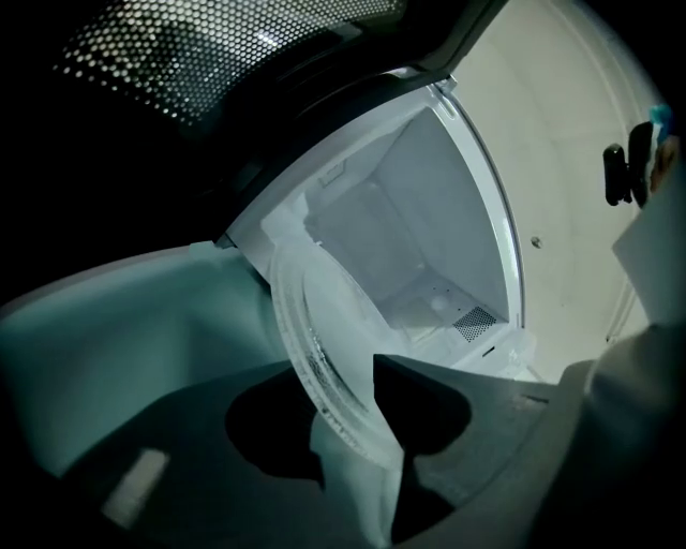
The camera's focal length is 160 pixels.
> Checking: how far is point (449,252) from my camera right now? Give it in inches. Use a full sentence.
The z-distance from the camera to point (449,252) is 10 in.
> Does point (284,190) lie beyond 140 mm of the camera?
no
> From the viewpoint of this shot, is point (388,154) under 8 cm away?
no
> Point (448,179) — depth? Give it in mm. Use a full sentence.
Along the camera's viewing axis, point (448,179) is 137 mm out.
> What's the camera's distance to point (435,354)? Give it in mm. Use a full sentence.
Point (435,354) is at a depth of 212 mm.
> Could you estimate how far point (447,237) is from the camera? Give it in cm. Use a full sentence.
Point (447,237) is at a depth of 23 cm.
